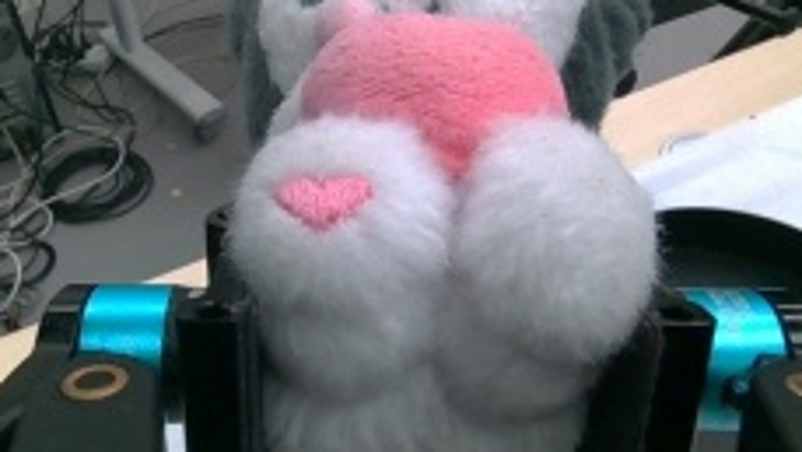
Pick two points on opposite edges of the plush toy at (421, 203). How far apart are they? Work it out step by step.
Physical span ≈ 4.2 cm
Opposite edges: (236, 203), (649, 203)
Span in pixels = 649 − 236 = 413 px
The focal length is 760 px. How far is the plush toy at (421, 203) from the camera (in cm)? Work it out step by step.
Distance = focal length × physical span / span in pixels = 760 × 4.2 / 413 = 7.7 cm
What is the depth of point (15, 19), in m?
1.463
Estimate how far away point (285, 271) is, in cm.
7.2
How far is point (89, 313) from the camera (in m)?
0.084
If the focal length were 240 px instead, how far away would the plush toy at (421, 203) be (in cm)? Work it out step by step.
Distance = focal length × physical span / span in pixels = 240 × 4.2 / 413 = 2.4 cm
